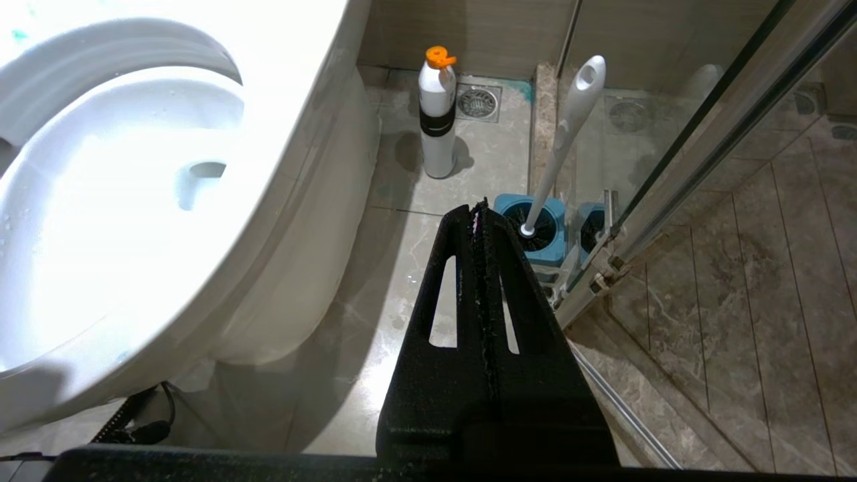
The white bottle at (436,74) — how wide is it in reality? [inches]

Something like 2.2 inches.

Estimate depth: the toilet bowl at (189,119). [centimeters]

It's about 55.0 centimeters away.

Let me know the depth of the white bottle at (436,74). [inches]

It's 24.2 inches away.

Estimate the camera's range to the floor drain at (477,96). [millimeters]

That's 898 millimeters.

